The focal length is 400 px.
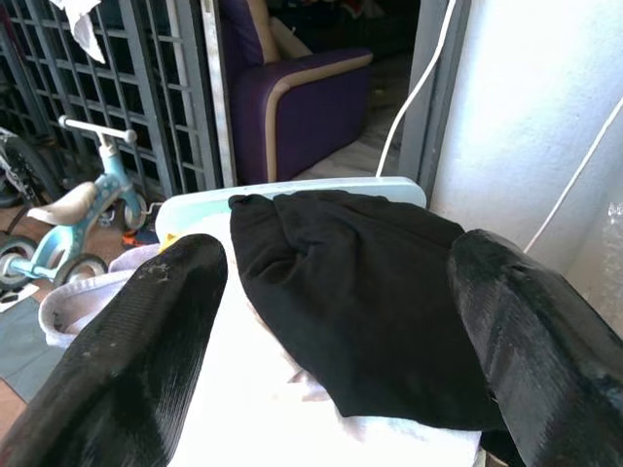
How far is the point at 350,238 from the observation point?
0.825ft

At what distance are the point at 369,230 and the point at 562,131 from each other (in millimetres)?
655

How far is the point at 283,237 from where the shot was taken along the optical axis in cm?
27.3

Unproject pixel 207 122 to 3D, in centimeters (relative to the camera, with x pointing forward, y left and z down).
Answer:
(121.2, 32.9, -33.3)

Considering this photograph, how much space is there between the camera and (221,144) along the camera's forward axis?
133.1cm

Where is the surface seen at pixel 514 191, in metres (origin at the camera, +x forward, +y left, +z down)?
(0.827, -0.416, -0.083)

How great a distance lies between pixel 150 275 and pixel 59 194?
1.465 meters

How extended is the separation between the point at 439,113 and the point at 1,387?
1.175 metres

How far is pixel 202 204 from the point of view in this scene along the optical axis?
489 millimetres

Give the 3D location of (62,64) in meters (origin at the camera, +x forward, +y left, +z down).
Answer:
(1.414, 0.906, -0.596)

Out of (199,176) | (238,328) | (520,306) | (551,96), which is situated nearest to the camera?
(520,306)

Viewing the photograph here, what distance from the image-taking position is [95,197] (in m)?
1.244

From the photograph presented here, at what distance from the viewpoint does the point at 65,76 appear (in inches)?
57.39

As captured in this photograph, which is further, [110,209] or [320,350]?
[110,209]

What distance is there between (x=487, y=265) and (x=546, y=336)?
2.2 cm

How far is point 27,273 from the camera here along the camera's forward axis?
3.844ft

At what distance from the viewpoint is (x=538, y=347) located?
0.064 m

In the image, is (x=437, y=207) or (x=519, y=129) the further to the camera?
(x=437, y=207)

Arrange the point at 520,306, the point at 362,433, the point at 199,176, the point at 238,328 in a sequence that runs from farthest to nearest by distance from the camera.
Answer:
1. the point at 199,176
2. the point at 238,328
3. the point at 362,433
4. the point at 520,306

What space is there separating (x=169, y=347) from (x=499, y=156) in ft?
2.831

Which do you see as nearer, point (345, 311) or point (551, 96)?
point (345, 311)

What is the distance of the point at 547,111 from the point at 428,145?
0.222 metres

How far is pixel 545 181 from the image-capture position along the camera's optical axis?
78.8 centimetres
